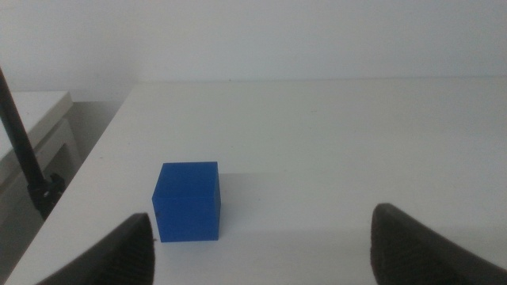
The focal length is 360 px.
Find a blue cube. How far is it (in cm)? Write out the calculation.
Location: (188, 201)
Edge pixels: (185, 162), (188, 241)
Size in the image = √((188 − 185)² + (241 − 162)²) = 79 px
Actual size ≈ 7.1 cm
Depth = focal length × actual size / size in the image = 360 × 7.1 / 79 = 32.4 cm
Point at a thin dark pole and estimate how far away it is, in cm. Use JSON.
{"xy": [19, 150], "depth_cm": 44.6}
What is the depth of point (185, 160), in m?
0.433
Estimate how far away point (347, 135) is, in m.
0.470
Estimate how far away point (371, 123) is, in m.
0.495
